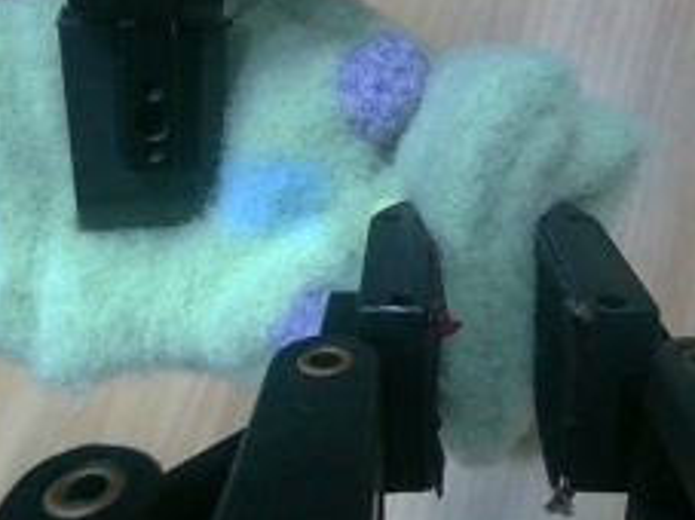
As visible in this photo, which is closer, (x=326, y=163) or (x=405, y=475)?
(x=405, y=475)

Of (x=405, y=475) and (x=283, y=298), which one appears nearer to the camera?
(x=405, y=475)

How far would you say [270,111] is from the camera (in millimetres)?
102

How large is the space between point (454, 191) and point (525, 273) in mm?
15

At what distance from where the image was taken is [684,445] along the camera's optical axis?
0.194ft

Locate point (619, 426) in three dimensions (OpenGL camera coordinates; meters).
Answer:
(0.031, -0.019, -0.073)

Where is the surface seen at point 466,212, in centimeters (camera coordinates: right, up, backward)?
(1.7, 0.7, -9.1)

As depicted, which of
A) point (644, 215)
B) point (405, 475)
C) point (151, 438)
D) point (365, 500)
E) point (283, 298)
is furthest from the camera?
point (151, 438)

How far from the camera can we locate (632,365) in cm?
7.0

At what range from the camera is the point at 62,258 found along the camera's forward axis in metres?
0.107

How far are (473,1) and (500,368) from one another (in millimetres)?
221

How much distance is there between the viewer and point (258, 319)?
0.322ft

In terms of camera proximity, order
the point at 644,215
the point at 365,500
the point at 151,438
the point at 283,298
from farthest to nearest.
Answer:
the point at 151,438 → the point at 644,215 → the point at 283,298 → the point at 365,500

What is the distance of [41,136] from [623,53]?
0.195m

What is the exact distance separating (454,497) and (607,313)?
16.2cm

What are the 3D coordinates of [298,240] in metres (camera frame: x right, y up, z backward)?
(-0.007, 0.003, -0.101)

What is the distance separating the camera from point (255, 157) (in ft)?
0.337

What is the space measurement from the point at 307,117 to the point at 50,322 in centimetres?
5.0

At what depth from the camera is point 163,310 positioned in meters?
0.103

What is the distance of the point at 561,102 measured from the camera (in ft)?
0.307

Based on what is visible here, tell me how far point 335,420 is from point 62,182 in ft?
0.222

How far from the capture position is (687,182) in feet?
0.653

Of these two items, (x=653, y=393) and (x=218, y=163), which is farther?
(x=218, y=163)
